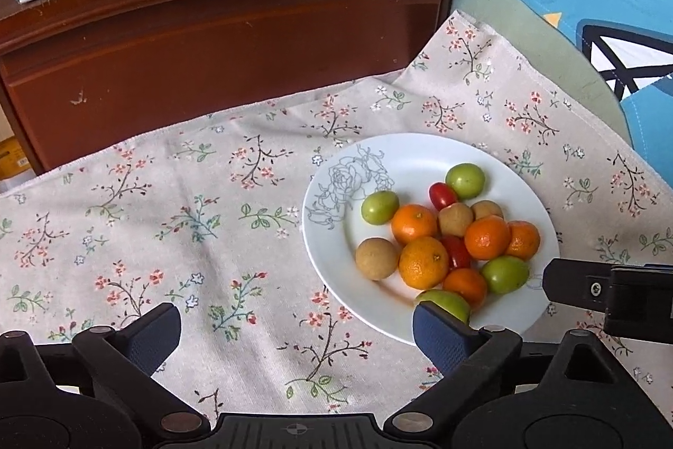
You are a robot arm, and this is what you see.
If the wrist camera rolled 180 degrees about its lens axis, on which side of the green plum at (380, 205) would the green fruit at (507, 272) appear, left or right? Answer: left
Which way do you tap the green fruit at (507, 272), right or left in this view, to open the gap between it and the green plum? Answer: right
